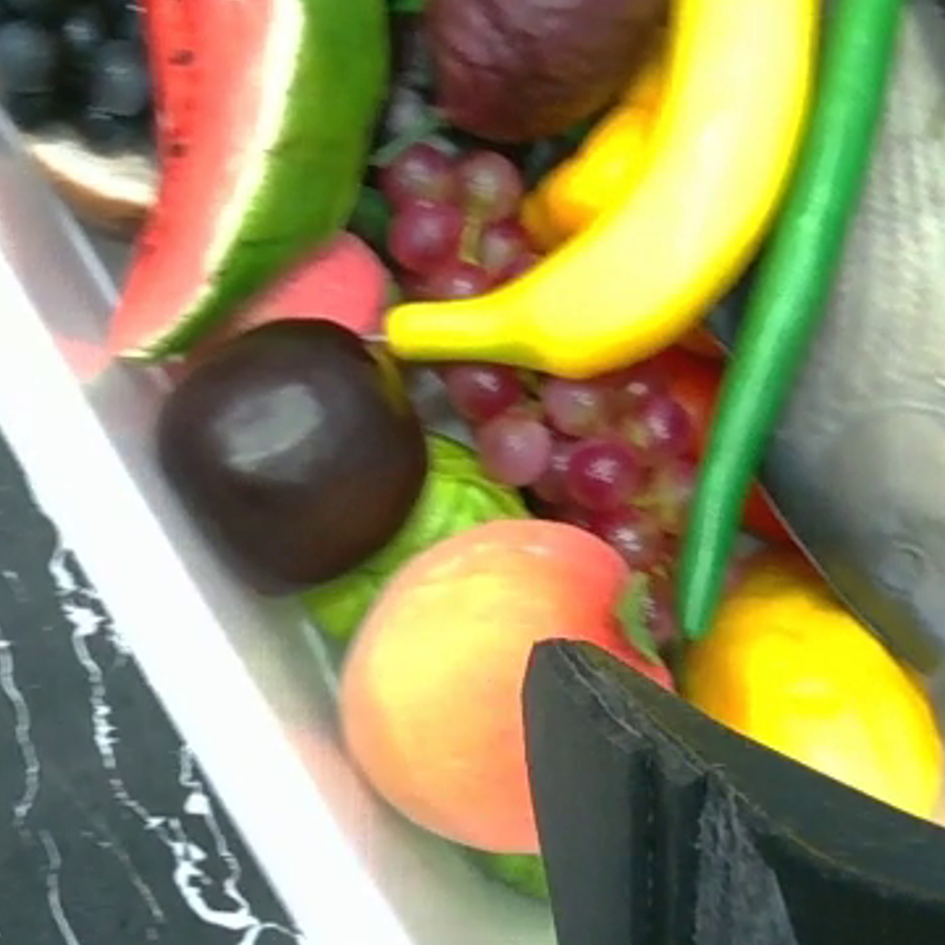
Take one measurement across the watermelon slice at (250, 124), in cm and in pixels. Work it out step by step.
Actual size ~ 5.5 cm
Opposite edges: (158, 120), (371, 131)
Size in pixels = sqrt((371 - 158)**2 + (131 - 120)**2) = 213 px
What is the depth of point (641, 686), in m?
0.121
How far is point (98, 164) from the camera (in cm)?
31.1
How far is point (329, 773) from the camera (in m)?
0.228
